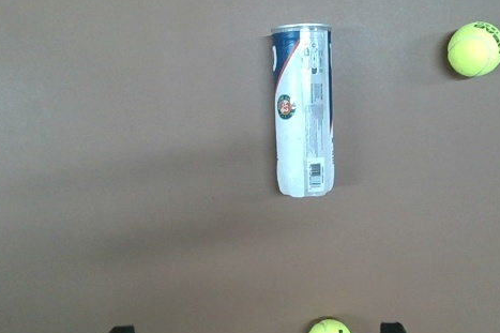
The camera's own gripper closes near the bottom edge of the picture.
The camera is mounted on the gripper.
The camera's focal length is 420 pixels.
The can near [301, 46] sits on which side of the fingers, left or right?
I'm going with right.
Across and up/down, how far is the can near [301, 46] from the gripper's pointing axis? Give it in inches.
Move 1.2in right and 6.9in up.
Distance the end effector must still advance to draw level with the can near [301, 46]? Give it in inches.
Around 13.2in forward.
